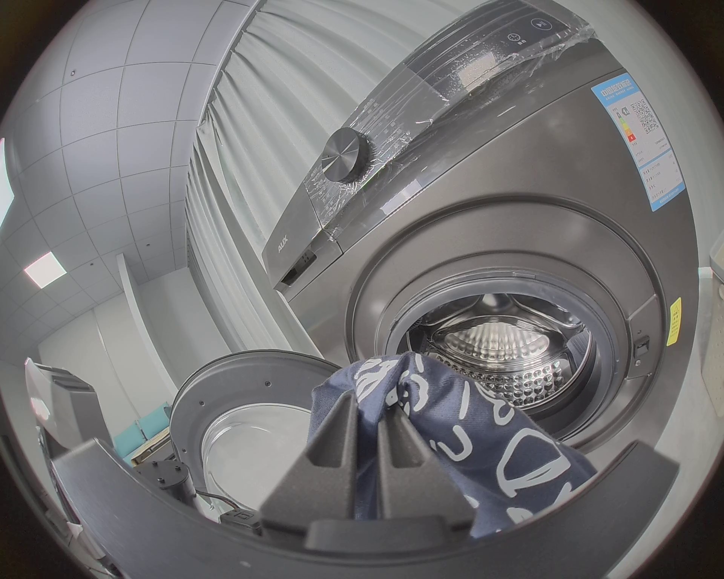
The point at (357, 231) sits 0.224 meters from the camera.
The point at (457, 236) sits 0.176 meters from the camera.
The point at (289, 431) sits 0.263 meters from the camera.
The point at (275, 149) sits 0.887 meters from the camera.
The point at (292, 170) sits 0.890 meters from the camera.
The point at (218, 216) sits 1.277 meters from the camera.
